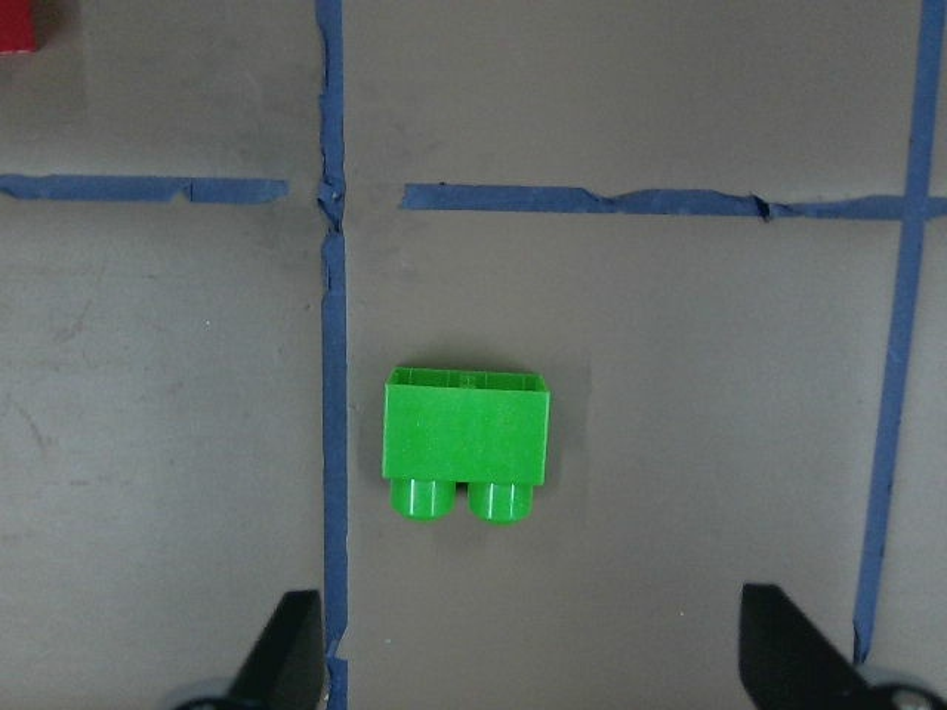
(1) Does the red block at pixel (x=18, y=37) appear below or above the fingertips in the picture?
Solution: Above.
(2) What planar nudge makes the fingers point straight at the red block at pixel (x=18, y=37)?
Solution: 18.5 centimeters to the left, 16.6 centimeters up.
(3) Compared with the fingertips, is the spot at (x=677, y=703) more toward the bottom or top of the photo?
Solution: Bottom.
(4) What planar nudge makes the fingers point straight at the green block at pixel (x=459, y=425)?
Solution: 1.9 centimeters to the left, 2.0 centimeters up.
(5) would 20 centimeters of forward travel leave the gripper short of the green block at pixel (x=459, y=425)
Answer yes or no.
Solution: No.
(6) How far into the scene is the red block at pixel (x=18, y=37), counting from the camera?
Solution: 25.7 centimeters.
